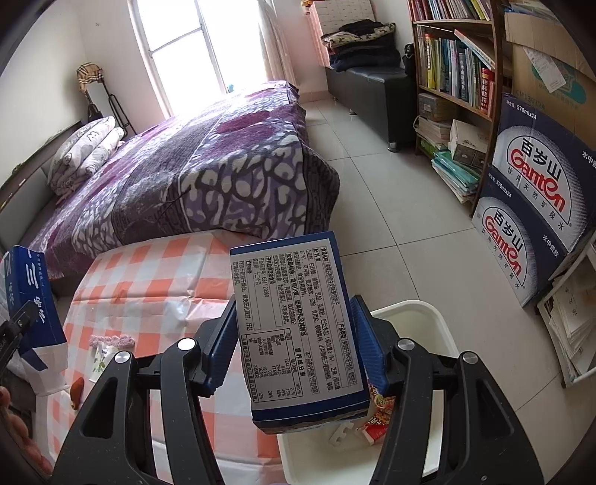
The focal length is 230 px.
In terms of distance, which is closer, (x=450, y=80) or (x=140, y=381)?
(x=140, y=381)

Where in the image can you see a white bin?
(417, 317)

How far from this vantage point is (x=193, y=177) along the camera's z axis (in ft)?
1.490

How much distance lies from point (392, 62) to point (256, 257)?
171.6 centimetres

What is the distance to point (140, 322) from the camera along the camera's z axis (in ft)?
1.037

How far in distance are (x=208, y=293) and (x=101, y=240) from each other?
49.0cm

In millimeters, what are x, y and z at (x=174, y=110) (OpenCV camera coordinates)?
(-1414, -1516, 2025)

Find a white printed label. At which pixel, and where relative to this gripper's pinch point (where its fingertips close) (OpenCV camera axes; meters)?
(298, 328), offset (-0.001, 0.002, -0.030)

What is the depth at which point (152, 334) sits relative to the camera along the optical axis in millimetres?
298

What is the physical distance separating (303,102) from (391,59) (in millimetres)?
1097

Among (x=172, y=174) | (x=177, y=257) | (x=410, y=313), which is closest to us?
(x=410, y=313)

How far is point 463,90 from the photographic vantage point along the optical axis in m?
0.512

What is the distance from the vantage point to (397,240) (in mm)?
666

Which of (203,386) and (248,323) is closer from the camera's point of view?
(203,386)

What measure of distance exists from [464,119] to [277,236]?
95.3cm

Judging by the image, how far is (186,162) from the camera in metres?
0.519

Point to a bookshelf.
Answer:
[458, 63]

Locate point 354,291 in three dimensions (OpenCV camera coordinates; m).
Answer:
(0.149, 0.125, 0.583)

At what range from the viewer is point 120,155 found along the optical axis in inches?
45.43

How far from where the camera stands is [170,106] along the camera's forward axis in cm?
196.1
